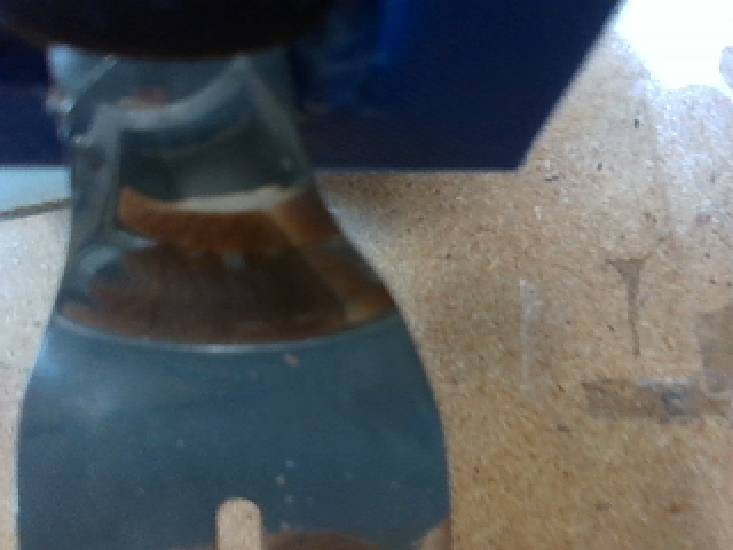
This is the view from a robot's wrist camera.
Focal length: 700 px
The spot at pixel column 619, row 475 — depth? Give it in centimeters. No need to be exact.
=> 20cm.
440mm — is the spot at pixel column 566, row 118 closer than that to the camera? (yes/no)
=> Yes.
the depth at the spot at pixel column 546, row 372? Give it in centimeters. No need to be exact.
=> 20cm.
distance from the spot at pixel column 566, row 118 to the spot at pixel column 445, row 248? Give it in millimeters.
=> 51mm.
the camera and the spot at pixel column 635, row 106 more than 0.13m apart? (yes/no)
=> Yes.
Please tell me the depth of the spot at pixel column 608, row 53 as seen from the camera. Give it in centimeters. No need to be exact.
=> 20cm.
